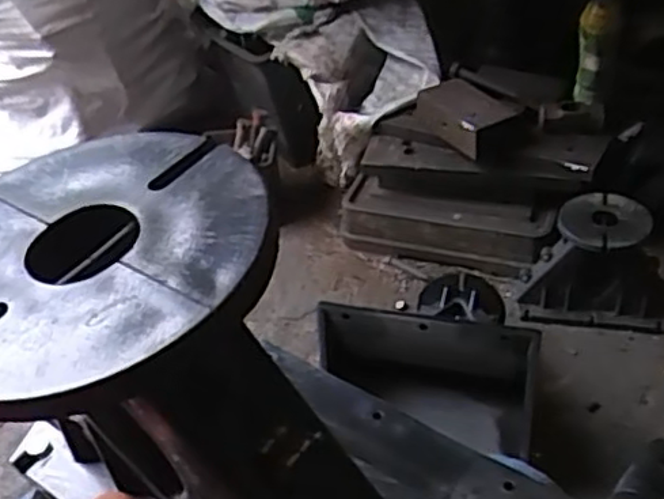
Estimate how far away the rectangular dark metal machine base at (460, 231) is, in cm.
126.2
